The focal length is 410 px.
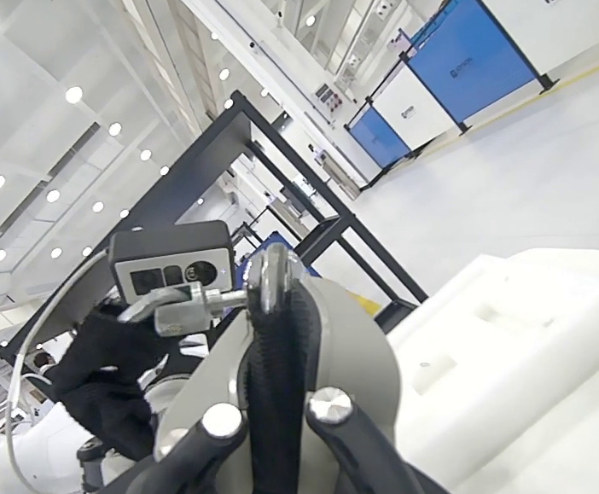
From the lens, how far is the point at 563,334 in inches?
11.80

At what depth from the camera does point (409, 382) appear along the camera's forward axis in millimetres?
401

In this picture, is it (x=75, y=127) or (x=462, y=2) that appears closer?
(x=462, y=2)

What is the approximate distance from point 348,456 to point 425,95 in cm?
503.0

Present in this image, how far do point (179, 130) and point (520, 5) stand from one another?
5003 mm

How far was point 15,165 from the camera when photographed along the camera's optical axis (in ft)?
17.425

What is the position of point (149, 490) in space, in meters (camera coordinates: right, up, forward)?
(-0.026, -0.041, 0.063)

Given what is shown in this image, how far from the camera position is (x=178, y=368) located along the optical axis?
0.247 metres

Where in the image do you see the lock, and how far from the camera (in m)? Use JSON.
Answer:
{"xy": [270, 278], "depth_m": 0.111}

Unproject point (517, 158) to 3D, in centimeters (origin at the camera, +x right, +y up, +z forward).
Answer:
(146.7, 60.5, 293.0)

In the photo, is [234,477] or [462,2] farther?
[462,2]

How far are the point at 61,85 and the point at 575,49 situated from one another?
16.954 feet

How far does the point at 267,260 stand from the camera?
0.117 m

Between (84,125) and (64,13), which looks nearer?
(64,13)

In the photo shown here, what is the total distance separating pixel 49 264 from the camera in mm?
6249

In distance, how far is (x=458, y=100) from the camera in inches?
174.22

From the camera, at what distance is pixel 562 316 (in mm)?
313

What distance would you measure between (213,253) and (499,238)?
2.197 m

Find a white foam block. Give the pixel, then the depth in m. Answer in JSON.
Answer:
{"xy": [526, 320], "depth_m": 0.352}
